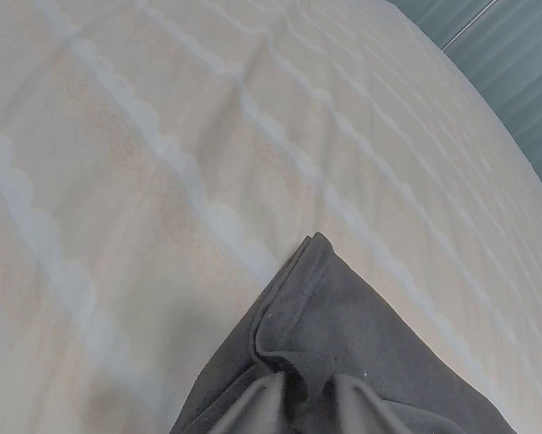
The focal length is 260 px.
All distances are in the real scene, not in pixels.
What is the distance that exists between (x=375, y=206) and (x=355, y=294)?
8.0cm

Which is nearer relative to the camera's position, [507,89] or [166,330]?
[166,330]

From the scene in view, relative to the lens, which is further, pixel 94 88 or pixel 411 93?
pixel 411 93

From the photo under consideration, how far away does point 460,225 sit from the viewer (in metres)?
0.239

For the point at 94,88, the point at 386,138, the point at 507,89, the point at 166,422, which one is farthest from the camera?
the point at 507,89

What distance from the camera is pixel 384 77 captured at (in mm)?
328

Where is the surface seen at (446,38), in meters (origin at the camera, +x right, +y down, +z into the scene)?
(0.854, -0.953, 1.039)

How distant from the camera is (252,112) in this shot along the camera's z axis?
0.598ft

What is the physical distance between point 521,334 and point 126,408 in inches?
15.27

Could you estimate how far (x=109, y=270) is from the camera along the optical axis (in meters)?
0.103

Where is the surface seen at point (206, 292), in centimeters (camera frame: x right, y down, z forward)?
(-3.0, 3.3, 11.6)

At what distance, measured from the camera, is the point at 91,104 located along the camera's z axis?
0.440 feet

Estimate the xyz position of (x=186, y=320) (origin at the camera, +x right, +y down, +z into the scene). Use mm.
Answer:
(-37, 44, 107)

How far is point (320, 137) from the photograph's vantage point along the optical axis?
19.9 centimetres

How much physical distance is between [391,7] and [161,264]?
1.157 m

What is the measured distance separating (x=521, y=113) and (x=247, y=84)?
1.566 metres

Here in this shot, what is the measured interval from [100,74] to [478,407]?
35.7cm

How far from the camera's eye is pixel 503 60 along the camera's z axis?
2.955ft

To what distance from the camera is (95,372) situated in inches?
3.25

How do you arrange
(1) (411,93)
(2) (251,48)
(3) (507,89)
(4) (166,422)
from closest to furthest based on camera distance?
(4) (166,422), (2) (251,48), (1) (411,93), (3) (507,89)

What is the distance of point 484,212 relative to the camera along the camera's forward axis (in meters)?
0.285

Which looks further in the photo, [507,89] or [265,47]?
[507,89]

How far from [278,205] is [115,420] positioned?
0.131m
